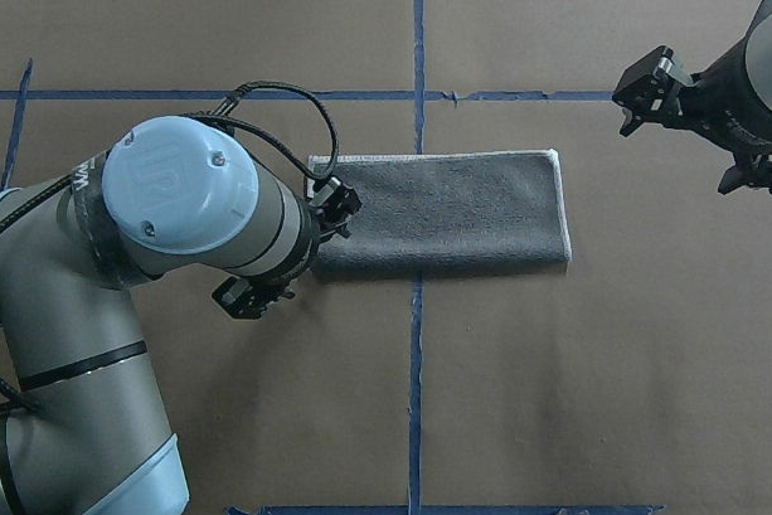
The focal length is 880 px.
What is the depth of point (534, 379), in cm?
79.6
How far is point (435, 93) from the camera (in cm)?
89.7
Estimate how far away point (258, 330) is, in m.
0.813
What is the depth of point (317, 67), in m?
0.907
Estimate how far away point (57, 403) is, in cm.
50.7
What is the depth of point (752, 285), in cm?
82.9
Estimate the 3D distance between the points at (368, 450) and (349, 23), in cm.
43.7
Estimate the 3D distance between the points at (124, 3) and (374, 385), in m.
0.487
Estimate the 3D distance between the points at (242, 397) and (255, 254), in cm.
26.0
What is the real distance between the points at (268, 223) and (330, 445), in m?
0.294
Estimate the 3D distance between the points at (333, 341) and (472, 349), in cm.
12.9
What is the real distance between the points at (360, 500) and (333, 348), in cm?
13.5
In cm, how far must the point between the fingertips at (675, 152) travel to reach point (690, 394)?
23.2
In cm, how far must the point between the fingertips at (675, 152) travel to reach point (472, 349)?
25.5
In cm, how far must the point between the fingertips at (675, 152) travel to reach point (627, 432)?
25.7
